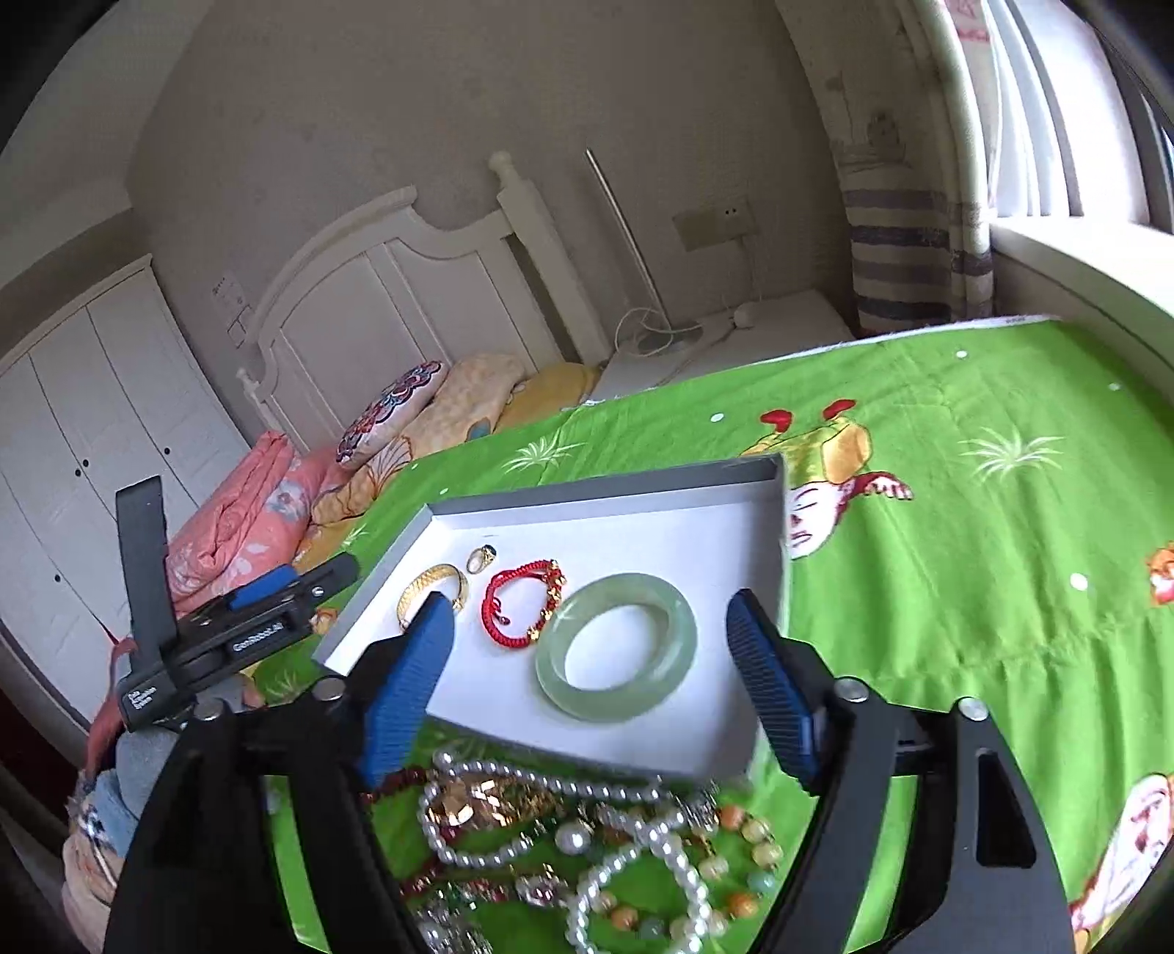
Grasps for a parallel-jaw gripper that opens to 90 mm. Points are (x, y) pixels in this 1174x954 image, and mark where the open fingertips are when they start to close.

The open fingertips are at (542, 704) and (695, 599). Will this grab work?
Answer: Yes

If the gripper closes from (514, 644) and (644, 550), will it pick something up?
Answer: No

